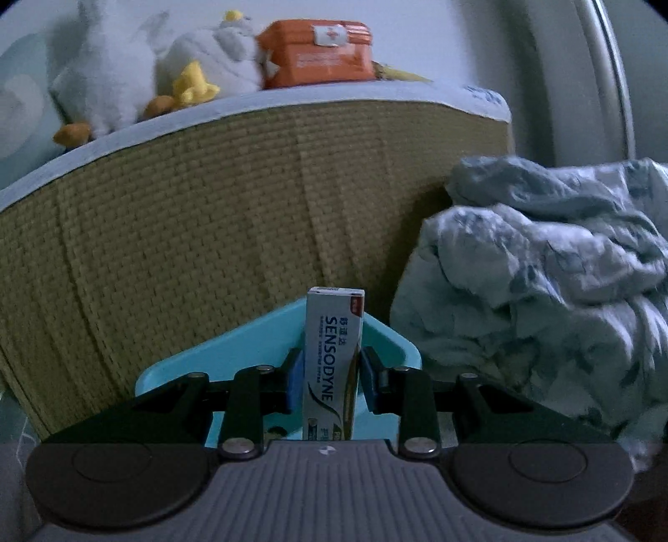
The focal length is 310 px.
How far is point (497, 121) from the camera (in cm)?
60.9
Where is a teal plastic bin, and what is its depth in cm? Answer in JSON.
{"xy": [208, 362], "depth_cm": 32.8}
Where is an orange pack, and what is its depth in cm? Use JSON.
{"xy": [321, 54], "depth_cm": 41.2}
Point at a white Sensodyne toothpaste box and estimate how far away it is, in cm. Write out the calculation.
Position in the image: (333, 358)
Endpoints: (304, 362), (358, 366)
Span in the image = sqrt((358 - 304)^2 + (366 - 362)^2) = 54 px
Physical span ≈ 2.4 cm
Depth = focal length * physical span / span in the image = 310 * 2.4 / 54 = 13.8 cm
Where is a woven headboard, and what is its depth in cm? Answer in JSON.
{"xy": [208, 229], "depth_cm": 37.2}
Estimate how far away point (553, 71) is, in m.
0.71
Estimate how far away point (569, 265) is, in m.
0.26
